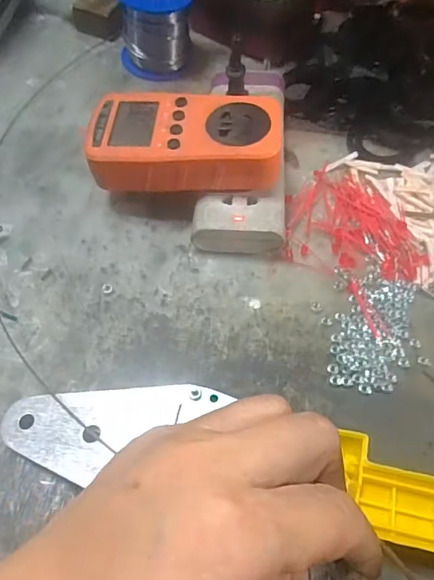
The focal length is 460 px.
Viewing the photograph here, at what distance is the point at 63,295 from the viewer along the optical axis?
11.84 inches

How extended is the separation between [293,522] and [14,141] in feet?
1.173

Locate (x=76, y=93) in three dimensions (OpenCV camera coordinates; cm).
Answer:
(-12.2, -17.0, 40.2)

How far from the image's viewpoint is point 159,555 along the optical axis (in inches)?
4.30

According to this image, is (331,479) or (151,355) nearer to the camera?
(331,479)

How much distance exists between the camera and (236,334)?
296 mm

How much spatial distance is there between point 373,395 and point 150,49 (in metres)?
0.344

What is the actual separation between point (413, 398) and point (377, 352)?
34 mm

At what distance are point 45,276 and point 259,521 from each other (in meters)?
0.239

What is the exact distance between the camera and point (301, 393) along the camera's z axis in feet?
0.914

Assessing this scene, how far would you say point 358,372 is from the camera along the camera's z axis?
0.934 ft

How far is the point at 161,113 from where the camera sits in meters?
0.311

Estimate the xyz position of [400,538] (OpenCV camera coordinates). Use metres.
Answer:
(0.088, 0.119, 0.220)

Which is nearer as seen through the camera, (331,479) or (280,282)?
(331,479)

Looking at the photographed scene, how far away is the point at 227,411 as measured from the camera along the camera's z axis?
156 mm

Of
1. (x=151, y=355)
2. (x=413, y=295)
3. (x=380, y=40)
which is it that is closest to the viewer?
(x=151, y=355)

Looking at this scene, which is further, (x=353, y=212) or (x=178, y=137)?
(x=353, y=212)

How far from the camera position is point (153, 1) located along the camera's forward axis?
381 mm

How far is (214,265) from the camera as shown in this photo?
12.64 inches

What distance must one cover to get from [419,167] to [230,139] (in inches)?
7.15

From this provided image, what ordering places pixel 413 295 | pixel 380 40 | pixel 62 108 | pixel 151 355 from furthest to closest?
1. pixel 380 40
2. pixel 62 108
3. pixel 413 295
4. pixel 151 355

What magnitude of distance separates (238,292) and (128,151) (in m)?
0.116

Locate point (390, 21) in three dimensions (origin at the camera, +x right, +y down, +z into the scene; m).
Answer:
(0.168, -0.259, 0.447)
